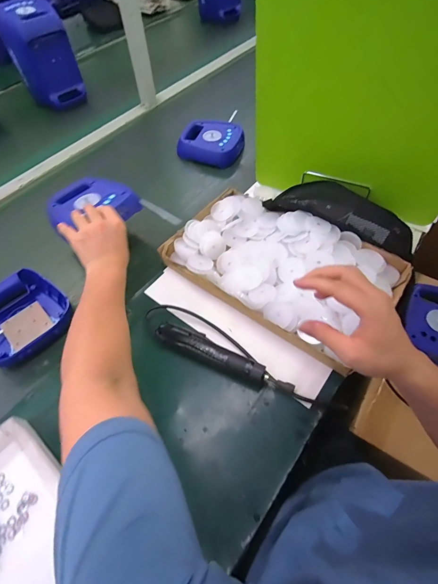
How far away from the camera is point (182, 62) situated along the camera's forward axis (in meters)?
1.558

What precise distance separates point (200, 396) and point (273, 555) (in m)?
0.218

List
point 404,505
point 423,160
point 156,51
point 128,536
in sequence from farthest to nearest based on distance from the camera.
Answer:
1. point 156,51
2. point 423,160
3. point 404,505
4. point 128,536

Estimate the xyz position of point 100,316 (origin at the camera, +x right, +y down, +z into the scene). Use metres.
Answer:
(-0.154, 0.032, 0.395)

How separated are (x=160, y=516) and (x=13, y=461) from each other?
34.8cm

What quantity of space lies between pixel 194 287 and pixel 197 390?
207 millimetres

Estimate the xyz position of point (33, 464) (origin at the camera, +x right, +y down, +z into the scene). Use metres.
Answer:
(-0.260, 0.242, 0.429)

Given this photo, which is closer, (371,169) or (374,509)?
(374,509)

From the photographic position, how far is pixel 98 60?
1477 millimetres

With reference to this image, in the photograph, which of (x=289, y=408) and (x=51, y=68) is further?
(x=51, y=68)

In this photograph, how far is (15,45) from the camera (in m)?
0.885

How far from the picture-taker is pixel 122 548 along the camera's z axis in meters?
0.193

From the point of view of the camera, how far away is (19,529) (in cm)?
39.8

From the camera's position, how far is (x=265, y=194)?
76.3 cm

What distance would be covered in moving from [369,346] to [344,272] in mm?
86

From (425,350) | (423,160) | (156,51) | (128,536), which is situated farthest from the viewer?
(156,51)

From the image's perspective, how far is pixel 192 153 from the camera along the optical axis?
0.824 m

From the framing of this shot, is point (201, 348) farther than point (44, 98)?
No

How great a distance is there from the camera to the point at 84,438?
0.257 m

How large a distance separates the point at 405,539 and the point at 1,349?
63.9cm

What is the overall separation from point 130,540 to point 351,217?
23.06 inches

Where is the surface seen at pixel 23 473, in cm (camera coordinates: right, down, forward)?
(-27.5, 25.5, 43.1)

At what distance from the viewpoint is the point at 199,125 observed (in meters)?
0.856
